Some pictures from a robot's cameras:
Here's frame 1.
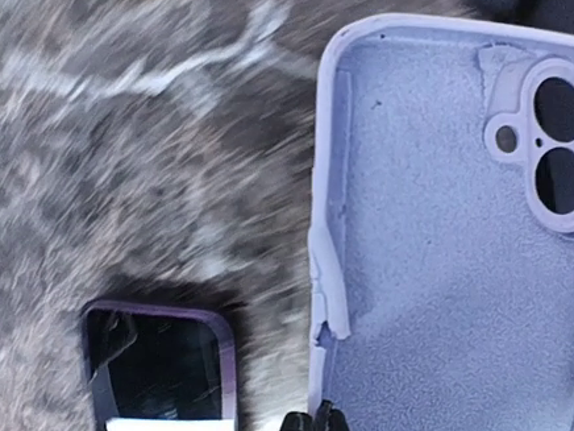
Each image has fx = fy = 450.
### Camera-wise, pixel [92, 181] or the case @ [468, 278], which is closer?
The case @ [468, 278].

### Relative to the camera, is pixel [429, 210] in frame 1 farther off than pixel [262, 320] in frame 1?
No.

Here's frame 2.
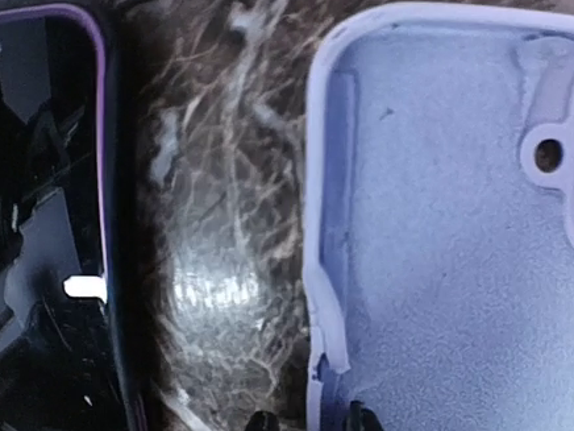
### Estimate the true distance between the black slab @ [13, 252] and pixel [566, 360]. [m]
0.127 meters.

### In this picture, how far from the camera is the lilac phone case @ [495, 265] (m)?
0.081 meters.

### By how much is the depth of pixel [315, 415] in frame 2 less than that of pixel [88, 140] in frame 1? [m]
0.104 meters.

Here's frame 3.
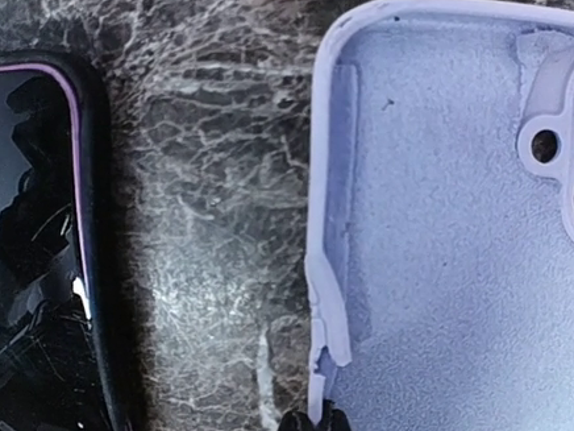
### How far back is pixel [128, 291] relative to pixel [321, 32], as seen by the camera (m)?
0.022 meters.

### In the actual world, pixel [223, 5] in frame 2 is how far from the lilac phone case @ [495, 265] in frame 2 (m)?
0.072 meters.

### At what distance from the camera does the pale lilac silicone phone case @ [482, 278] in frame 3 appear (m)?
0.084 meters.

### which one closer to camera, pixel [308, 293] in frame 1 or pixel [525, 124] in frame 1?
Pixel [525, 124] in frame 1.

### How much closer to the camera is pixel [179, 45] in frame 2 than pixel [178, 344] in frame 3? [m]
0.021 meters.

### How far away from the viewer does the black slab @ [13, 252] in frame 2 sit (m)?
0.090 meters.

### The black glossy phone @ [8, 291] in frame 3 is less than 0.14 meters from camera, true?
Yes.

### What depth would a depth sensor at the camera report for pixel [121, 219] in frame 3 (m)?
0.097 meters.

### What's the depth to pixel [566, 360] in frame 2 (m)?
0.083 meters.

